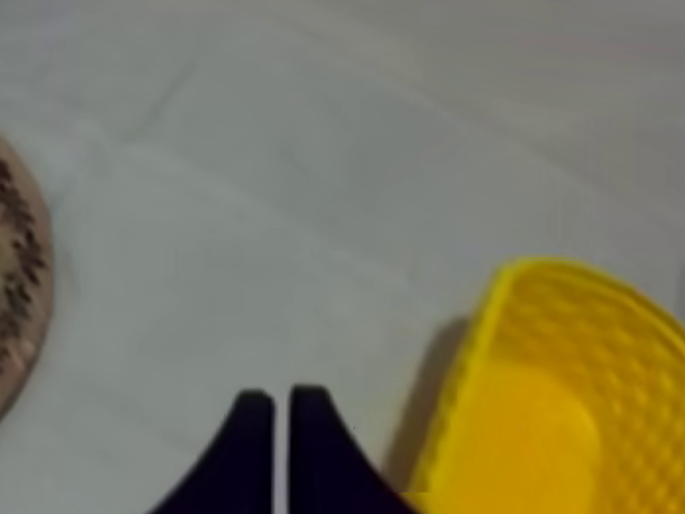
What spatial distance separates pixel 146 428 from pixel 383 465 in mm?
141

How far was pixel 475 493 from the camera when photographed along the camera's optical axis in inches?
17.70

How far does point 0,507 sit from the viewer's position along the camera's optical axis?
1.188ft

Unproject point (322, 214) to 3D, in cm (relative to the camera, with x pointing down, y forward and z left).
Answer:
(-3.0, 53.5, 1.4)

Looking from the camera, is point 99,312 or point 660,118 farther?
point 660,118

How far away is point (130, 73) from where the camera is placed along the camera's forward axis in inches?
21.84

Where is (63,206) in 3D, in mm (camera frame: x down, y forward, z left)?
(-32, 477, 183)

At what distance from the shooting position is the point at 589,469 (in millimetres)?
482

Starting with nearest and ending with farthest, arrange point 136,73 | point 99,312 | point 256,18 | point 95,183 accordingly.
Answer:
point 99,312 < point 95,183 < point 136,73 < point 256,18

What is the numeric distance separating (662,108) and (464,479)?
13.67 inches

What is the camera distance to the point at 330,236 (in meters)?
0.528

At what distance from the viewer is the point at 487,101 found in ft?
2.082

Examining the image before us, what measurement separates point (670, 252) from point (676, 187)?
0.188 ft

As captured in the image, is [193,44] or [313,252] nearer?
[313,252]

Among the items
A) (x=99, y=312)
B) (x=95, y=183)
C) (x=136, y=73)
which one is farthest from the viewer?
(x=136, y=73)

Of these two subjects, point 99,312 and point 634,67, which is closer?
point 99,312

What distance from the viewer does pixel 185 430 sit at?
422 millimetres

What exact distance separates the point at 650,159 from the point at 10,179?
50.7 cm

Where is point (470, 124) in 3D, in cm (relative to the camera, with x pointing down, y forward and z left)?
(-11.2, 63.4, -10.8)

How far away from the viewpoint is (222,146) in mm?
543

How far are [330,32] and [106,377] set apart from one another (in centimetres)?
36.0

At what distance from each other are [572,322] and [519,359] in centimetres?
4.7

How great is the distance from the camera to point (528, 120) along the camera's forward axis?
0.633m
